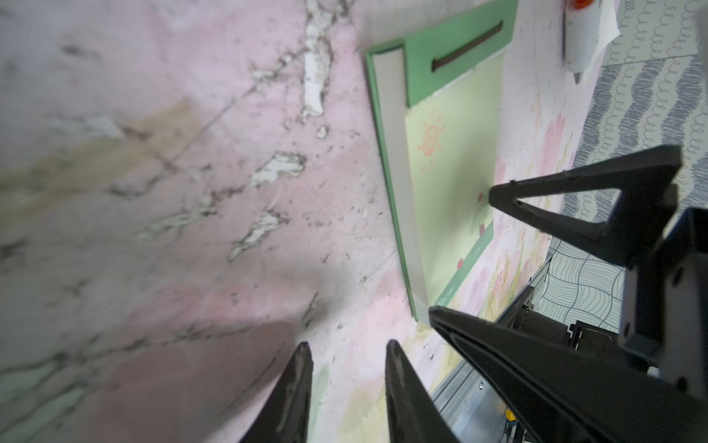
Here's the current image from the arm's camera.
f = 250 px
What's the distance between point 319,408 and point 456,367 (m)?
0.199
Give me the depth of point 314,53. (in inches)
2.9
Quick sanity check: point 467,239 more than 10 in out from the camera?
no
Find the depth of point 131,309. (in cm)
5.8
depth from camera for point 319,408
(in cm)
11.7
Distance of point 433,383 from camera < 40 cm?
yes
